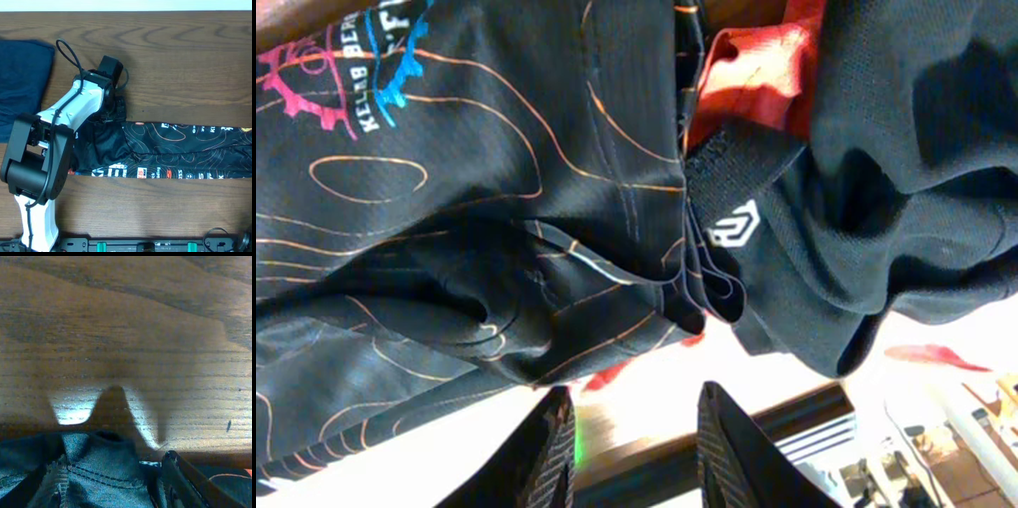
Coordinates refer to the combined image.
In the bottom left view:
(1) How far does the camera sit from the jersey at 92,480? Roughly is fine.
Solution: Roughly 0.10 m.
(2) Could you figure out which of the surface at 32,375 and the surface at 215,467 is farther away?
Solution: The surface at 215,467.
(3) How far does the surface at 18,307 lie from the point of view of this shot? Roughly is fine.
Solution: Roughly 0.07 m.
(4) The surface at 13,370 and the surface at 233,443: which one is nearer to the camera?
Solution: The surface at 13,370.
(5) camera to the surface at 227,356 distance pls
Roughly is fine.
Solution: Roughly 0.09 m.
(6) How far is it from the surface at 13,370 over to the jersey at 92,480? Roughly is fine.
Solution: Roughly 0.06 m.
(7) Say the depth of the surface at 190,467. Roughly is fine.
Solution: Roughly 0.08 m.
